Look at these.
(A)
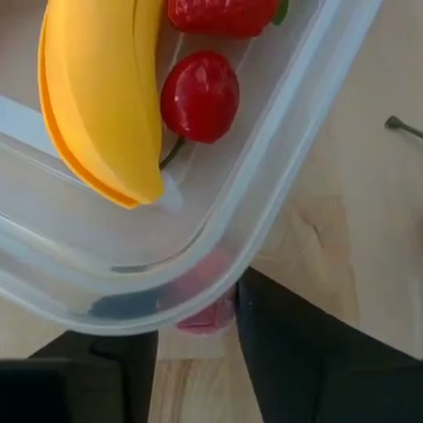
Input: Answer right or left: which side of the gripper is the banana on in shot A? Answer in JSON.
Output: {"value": "left"}
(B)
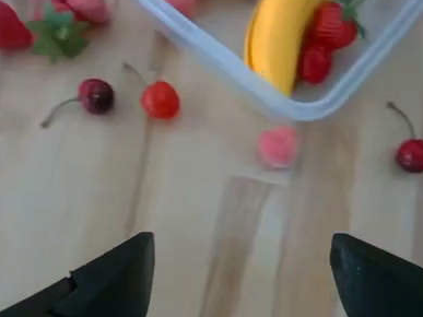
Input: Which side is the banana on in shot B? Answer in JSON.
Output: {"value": "right"}
